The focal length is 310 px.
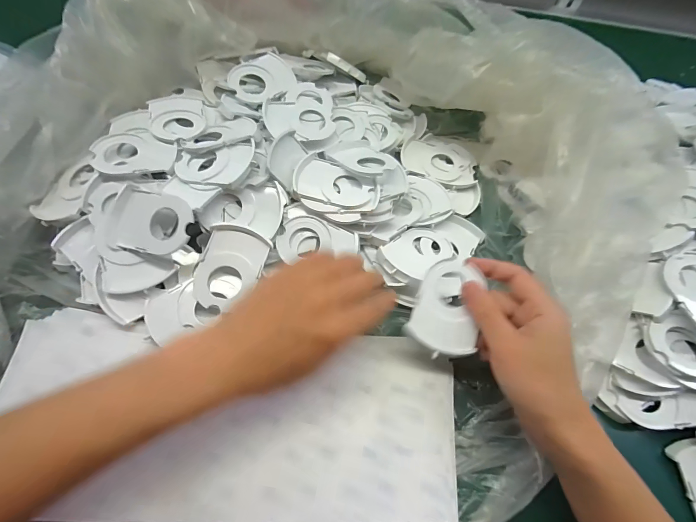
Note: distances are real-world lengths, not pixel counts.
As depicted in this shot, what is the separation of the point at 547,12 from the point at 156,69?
2.484 feet

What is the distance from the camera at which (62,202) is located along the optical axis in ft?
1.003

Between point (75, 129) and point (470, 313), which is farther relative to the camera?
point (75, 129)

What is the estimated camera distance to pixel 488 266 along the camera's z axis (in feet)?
0.868

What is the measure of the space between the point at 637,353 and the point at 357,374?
0.249 m

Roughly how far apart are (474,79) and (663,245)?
0.235 metres

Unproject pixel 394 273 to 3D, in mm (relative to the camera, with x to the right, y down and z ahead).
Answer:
(44, 12, 302)

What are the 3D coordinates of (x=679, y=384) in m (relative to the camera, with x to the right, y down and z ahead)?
(0.274, 0.102, 0.260)

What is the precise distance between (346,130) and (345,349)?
0.249m

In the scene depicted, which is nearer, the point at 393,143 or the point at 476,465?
the point at 476,465

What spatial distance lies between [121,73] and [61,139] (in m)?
0.087

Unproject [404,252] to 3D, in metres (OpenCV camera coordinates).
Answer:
(0.057, -0.008, 0.319)

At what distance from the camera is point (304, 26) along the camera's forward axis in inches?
15.66

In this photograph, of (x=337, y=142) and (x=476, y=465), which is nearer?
(x=476, y=465)

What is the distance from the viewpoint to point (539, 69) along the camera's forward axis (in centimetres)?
29.8

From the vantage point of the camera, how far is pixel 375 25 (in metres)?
0.391

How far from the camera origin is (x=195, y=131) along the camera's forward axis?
330mm

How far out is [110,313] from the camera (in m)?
0.265

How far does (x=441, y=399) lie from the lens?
26.7cm

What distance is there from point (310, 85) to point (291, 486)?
403 millimetres

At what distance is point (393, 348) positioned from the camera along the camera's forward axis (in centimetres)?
28.3
